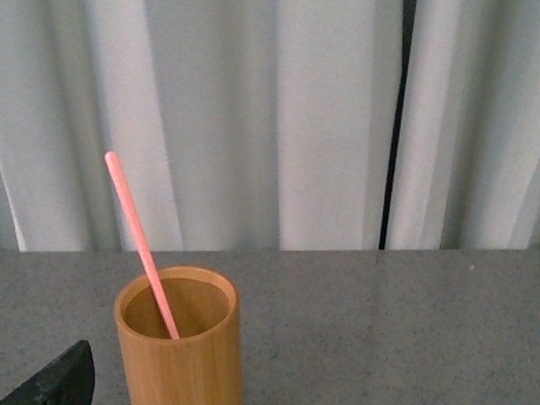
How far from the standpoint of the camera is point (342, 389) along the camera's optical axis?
45.5 centimetres

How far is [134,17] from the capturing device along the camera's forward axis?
0.52 meters

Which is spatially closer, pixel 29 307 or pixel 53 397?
pixel 53 397

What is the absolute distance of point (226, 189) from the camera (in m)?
0.64

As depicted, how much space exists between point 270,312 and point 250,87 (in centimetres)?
23.8

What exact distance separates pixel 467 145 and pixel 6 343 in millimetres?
526

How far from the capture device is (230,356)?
35.4 centimetres

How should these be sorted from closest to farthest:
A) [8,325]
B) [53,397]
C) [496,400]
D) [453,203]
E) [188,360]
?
[53,397] → [188,360] → [496,400] → [8,325] → [453,203]

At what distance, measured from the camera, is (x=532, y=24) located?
543 mm

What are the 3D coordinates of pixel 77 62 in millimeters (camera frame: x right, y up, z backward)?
(-204, 148, -588)

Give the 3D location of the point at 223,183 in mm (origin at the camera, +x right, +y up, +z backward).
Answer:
(-53, 21, -631)

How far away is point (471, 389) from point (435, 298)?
12.7 cm

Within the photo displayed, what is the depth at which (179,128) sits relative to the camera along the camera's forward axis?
0.58m

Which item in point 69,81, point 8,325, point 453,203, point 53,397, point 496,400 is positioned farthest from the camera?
point 453,203

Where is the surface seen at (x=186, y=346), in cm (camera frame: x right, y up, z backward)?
(-5.0, -8.7, -32.4)

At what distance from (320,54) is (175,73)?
14.3 centimetres

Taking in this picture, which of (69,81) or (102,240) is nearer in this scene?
(69,81)

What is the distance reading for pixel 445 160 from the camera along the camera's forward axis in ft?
1.97

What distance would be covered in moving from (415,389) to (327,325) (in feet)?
0.35

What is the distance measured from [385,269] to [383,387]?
7.11 inches

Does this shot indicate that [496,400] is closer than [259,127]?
Yes

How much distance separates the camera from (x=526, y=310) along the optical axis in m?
0.55

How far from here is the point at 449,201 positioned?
2.133 feet
